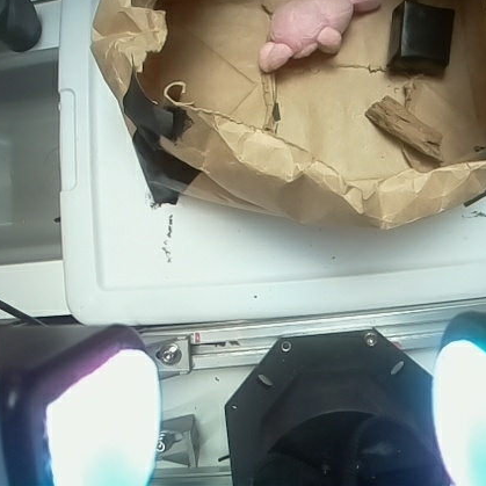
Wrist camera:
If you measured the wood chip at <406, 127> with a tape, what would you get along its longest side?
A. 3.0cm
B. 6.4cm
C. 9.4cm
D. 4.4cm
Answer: B. 6.4cm
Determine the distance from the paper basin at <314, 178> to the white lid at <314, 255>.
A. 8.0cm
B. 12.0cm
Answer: B. 12.0cm
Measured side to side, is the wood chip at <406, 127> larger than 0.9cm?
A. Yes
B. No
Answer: A. Yes
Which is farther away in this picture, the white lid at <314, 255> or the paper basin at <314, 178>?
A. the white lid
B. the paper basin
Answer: A. the white lid
